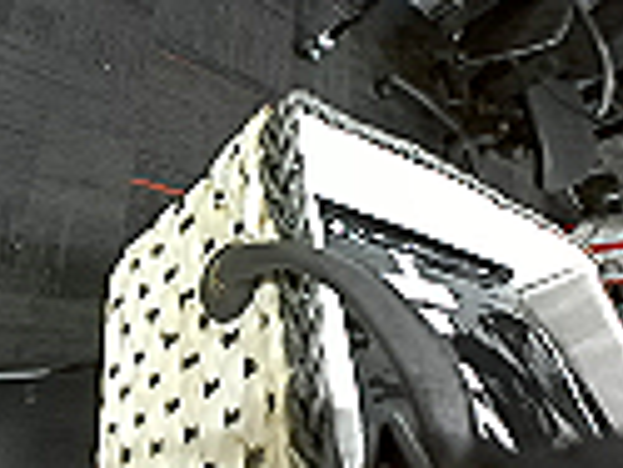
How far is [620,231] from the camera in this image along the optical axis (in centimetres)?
208.1

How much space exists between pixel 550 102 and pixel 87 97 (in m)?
1.19

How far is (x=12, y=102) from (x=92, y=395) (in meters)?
0.57

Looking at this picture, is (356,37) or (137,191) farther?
(356,37)

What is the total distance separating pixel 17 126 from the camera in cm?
79.5

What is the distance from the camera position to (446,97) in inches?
72.98

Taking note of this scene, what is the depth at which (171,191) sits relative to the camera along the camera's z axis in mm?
958

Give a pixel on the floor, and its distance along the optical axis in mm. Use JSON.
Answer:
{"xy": [27, 161], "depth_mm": 790}

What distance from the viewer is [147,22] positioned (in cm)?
102.3

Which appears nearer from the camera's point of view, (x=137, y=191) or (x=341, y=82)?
(x=137, y=191)

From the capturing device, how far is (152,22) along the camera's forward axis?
1.03 meters

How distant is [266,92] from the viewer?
3.968 feet

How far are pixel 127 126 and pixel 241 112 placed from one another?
30.1 centimetres

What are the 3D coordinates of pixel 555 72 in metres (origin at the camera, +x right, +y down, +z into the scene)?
(0.601, -0.399, 1.084)

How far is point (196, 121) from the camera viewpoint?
1.04 m

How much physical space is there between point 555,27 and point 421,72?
706mm

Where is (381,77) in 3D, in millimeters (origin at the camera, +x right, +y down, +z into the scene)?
(238, -533, 1524)

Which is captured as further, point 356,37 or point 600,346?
point 356,37
